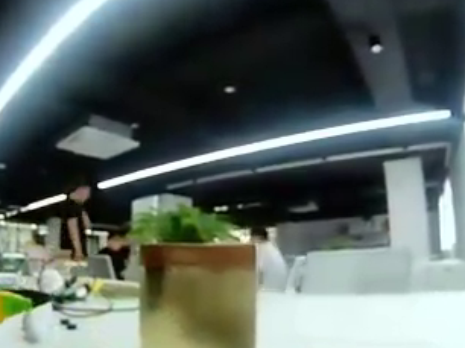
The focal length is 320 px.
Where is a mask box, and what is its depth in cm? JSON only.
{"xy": [196, 312], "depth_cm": 33.1}
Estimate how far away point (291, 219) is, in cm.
533.1
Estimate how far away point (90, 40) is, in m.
2.535
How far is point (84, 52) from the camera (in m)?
2.682
